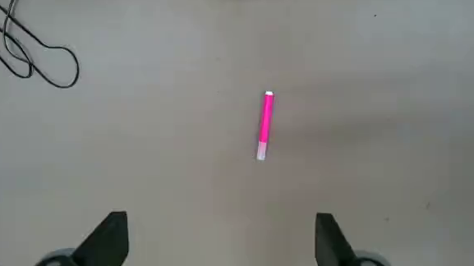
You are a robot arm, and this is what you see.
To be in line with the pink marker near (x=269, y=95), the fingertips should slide 5.3 centimeters to the right.
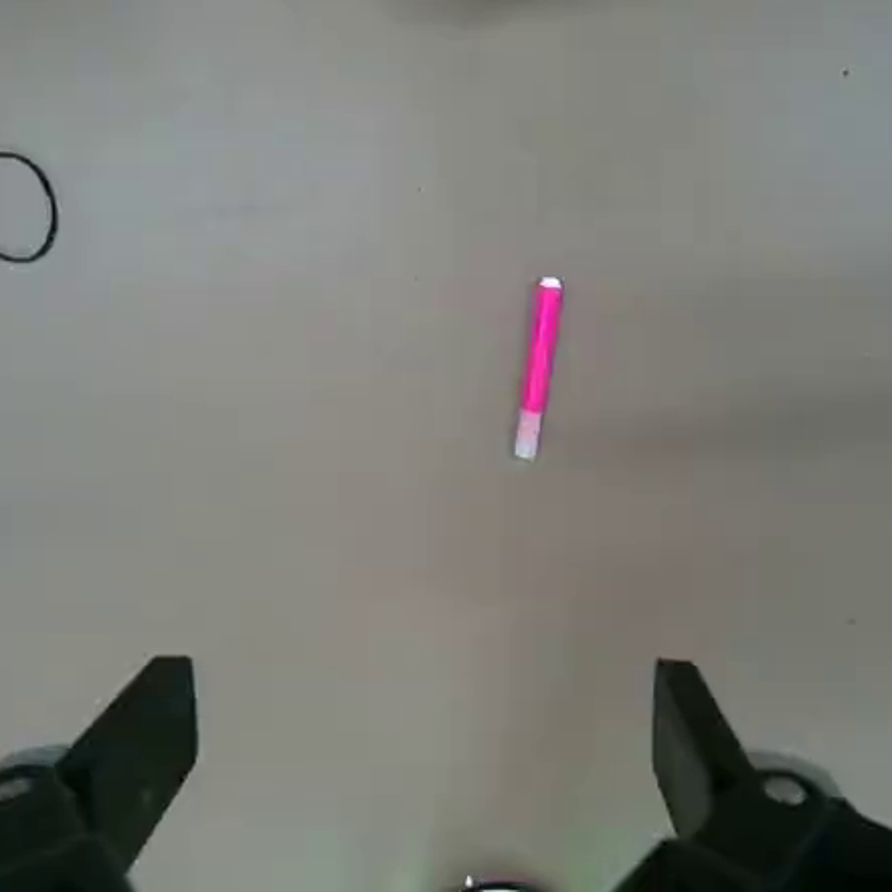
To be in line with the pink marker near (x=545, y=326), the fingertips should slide 5.4 centimeters to the right.
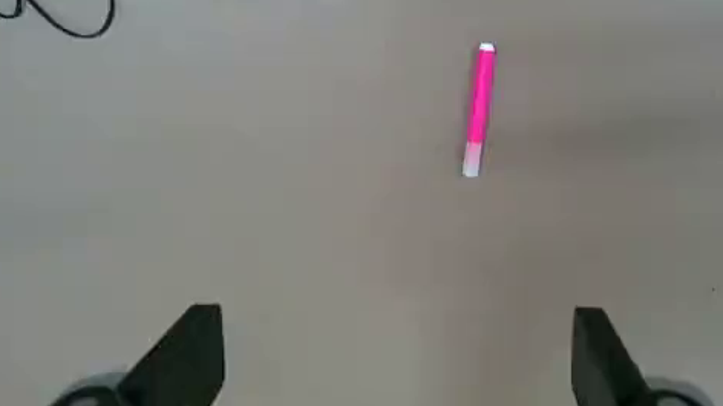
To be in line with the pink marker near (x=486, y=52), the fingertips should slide 5.1 centimeters to the right.
